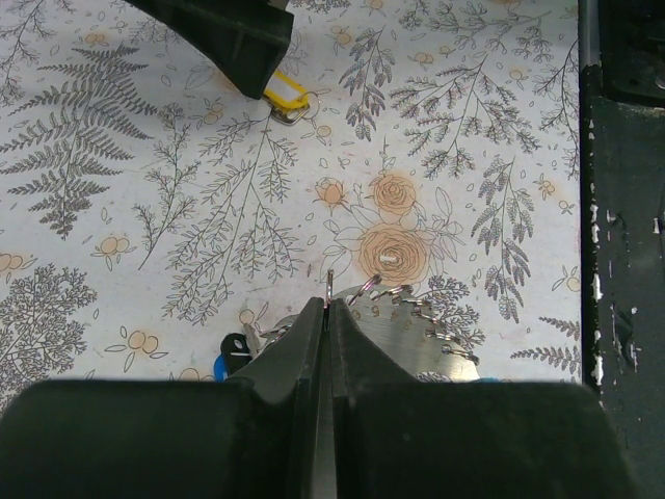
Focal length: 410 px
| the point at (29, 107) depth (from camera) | 27.3 centimetres |
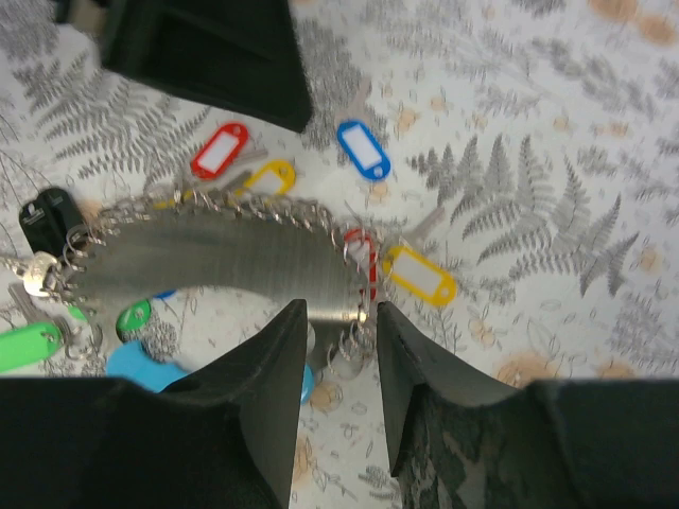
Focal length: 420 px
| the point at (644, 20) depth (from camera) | 32.0 centimetres |
